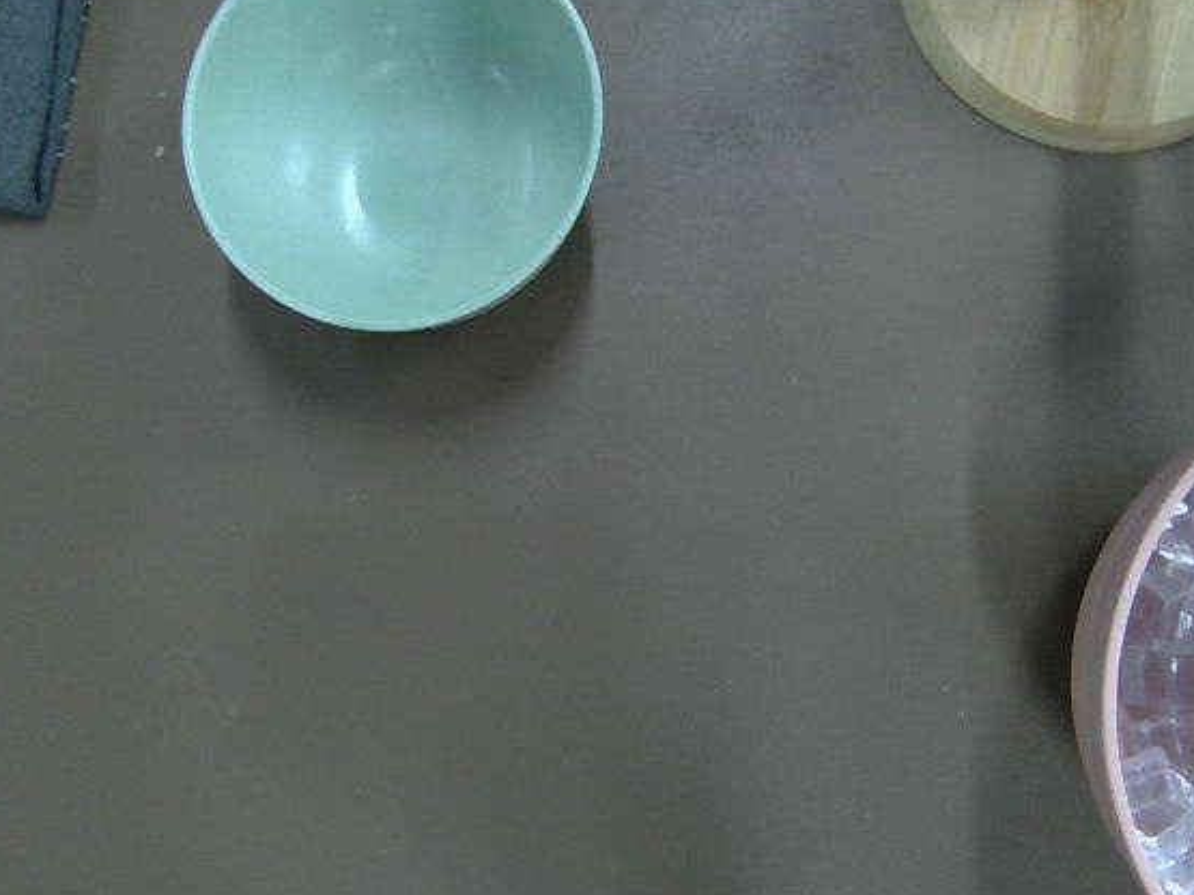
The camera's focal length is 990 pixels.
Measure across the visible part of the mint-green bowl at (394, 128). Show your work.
True size ≈ 13.2 cm
Edges: (183, 151), (597, 151)
Apparent size = 597 - 183 = 414 px
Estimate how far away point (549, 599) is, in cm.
36.2
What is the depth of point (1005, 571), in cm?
35.2
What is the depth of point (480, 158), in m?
0.362
